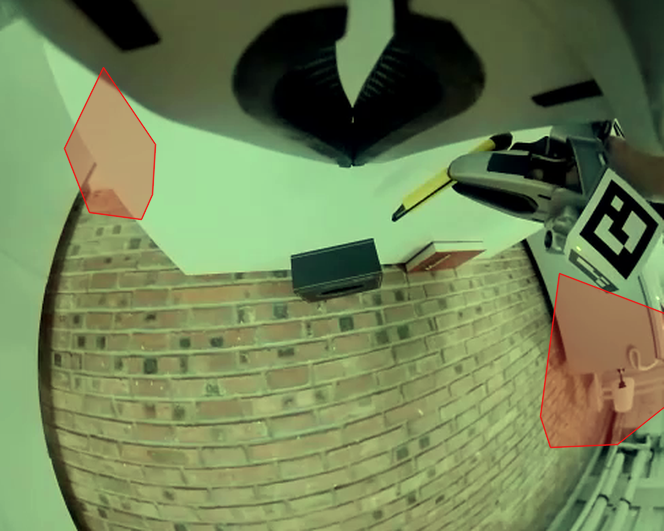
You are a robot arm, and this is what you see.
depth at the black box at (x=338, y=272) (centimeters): 44
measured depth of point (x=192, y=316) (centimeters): 47
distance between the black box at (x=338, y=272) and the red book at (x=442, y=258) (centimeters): 36
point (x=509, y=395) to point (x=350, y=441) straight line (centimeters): 66
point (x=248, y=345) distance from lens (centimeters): 48
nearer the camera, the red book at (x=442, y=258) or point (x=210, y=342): point (x=210, y=342)
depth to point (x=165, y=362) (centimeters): 41
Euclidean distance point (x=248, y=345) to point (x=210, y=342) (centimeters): 10
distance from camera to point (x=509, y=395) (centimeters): 55
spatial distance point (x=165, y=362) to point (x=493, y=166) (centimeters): 70
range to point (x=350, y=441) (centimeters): 43
